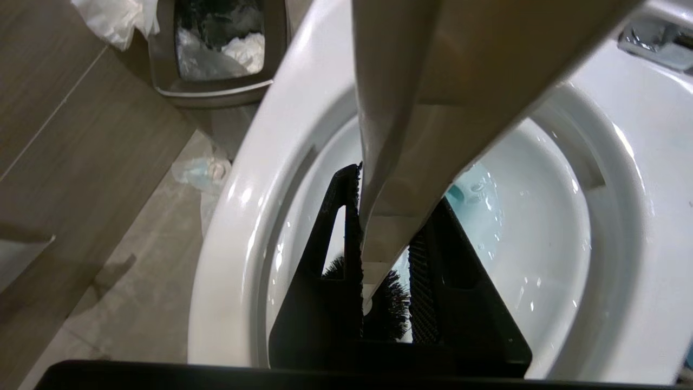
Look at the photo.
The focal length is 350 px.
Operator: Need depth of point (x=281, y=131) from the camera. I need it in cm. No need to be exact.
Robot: 28
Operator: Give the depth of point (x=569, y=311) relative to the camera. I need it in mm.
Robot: 311
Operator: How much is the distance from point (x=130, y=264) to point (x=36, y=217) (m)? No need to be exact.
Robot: 0.20
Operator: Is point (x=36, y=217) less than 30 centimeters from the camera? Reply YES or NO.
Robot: NO.
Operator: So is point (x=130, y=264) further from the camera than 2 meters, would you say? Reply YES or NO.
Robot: NO.
